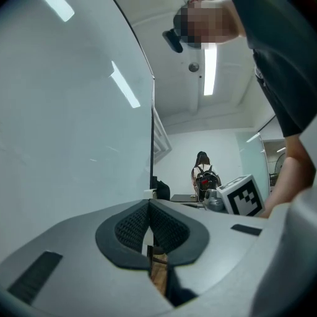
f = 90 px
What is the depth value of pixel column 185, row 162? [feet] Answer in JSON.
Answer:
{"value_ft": 8.5}
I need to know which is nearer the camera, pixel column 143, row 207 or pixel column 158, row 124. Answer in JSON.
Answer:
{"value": "pixel column 143, row 207"}
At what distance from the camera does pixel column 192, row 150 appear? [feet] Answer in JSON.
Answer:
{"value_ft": 8.6}
